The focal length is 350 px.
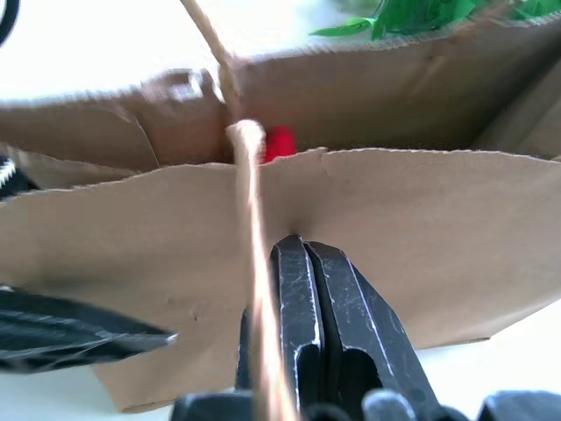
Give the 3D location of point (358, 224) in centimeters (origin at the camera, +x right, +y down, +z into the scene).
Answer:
(2.4, 0.4, 10.1)

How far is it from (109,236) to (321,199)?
57mm

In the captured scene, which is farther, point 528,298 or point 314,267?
point 528,298

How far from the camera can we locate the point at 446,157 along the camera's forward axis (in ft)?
0.289

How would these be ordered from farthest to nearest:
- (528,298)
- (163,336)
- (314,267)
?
(528,298) > (163,336) > (314,267)

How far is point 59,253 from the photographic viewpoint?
3.76 inches

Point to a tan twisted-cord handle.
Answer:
[255, 262]

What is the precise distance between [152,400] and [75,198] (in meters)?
0.117

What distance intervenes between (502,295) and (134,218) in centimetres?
15.8

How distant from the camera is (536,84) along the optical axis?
0.150m

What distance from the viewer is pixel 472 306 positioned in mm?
158

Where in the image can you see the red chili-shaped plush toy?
[278,143]

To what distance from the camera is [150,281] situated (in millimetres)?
108

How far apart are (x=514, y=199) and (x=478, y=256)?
28 millimetres

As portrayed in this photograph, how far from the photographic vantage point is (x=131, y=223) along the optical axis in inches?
3.52

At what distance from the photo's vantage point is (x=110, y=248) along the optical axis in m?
0.095

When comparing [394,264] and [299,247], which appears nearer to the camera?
[299,247]

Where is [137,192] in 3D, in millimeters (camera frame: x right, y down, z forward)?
(-34, -4, 84)

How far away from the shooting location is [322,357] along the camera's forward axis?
0.060 meters
